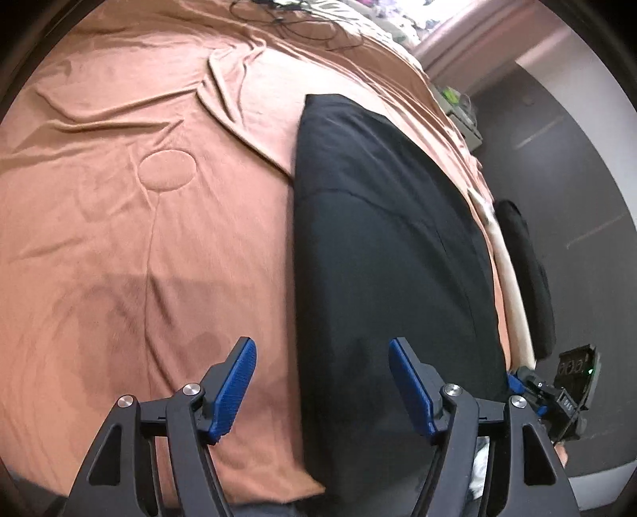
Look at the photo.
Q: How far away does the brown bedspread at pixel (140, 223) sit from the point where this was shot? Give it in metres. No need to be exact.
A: 0.15
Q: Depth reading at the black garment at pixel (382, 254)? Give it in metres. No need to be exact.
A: 0.17
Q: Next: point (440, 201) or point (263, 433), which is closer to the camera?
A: point (263, 433)
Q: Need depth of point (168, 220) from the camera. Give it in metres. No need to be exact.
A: 0.16
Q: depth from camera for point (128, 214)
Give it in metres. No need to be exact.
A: 0.14
